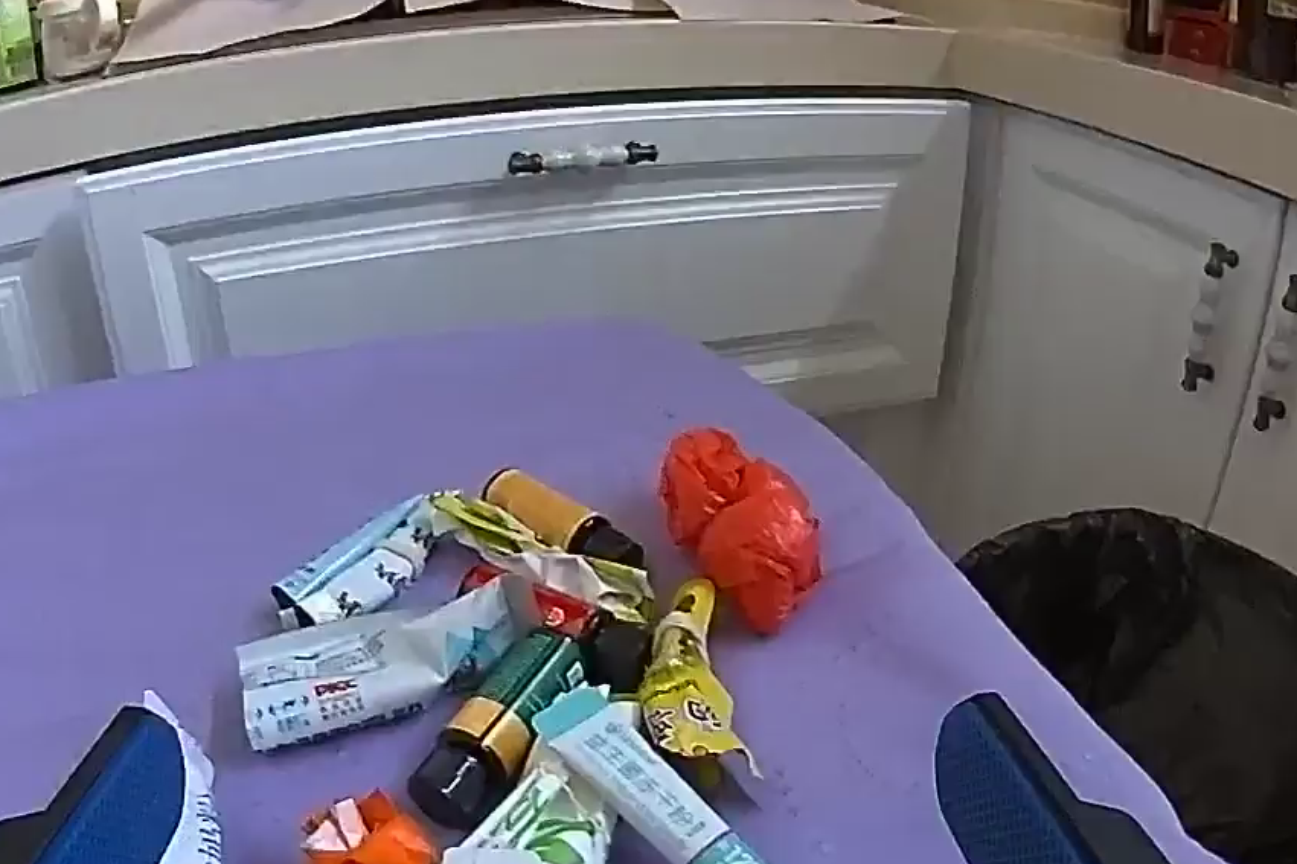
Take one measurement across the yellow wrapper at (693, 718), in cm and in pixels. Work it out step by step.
True span ≈ 5.5 cm
Endpoints: (667, 613), (710, 786)
Span in the image = √((710 - 667)² + (786 - 613)²) = 178 px
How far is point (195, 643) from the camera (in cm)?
32.2
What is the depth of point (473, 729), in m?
0.258
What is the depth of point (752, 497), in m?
0.318
